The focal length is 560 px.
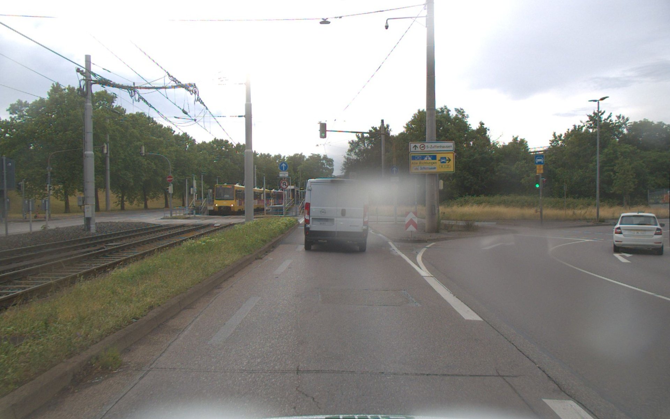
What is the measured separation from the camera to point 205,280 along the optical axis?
960cm

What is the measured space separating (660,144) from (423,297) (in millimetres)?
76784

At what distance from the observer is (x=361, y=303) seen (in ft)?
27.9

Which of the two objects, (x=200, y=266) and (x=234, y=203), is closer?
(x=200, y=266)

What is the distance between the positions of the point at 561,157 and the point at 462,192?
16113 millimetres

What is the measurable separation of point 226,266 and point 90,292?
395cm

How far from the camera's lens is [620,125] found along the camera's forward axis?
71.0 m

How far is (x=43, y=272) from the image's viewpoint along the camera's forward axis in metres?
13.0

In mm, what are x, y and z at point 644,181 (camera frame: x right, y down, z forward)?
(33614, -2562, 62384)

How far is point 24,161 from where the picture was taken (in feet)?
231

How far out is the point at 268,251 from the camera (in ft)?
54.8

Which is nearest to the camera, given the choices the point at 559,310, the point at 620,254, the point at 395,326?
the point at 395,326

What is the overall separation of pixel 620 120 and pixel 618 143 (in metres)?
10.9

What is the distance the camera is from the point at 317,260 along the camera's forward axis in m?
14.4

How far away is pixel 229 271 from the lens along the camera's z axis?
438 inches

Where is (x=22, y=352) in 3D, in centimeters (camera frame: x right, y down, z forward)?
(-273, 120, 484)

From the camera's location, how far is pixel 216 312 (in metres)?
7.72

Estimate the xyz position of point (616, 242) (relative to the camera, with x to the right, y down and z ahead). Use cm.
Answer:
(1012, 126, 2064)

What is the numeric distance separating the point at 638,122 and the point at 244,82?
64.8 meters

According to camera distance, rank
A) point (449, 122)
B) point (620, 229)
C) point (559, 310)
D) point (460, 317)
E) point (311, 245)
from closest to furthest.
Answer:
1. point (460, 317)
2. point (559, 310)
3. point (311, 245)
4. point (620, 229)
5. point (449, 122)

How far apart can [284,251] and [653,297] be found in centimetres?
1025

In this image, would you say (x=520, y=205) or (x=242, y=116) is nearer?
(x=242, y=116)

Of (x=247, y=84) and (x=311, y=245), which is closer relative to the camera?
(x=311, y=245)
